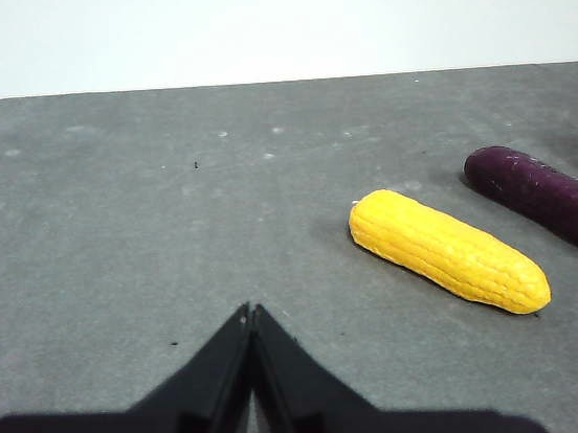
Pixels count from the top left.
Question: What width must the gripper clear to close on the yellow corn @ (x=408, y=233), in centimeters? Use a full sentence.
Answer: The physical width of the yellow corn @ (x=408, y=233) comes out to 4.2 cm.

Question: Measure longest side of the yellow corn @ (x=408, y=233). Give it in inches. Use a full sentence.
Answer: The longest visible dimension of the yellow corn @ (x=408, y=233) is 5.2 in.

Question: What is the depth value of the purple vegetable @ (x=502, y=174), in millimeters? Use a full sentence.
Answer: Relative to the camera, the purple vegetable @ (x=502, y=174) sits at a depth of 386 mm.

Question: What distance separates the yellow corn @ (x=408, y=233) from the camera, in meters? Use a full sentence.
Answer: The camera sees the yellow corn @ (x=408, y=233) at a depth of 0.314 m.

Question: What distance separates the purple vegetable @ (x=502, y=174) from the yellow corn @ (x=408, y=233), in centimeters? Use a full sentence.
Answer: Between the purple vegetable @ (x=502, y=174) and the yellow corn @ (x=408, y=233), the distance is 13.1 cm.

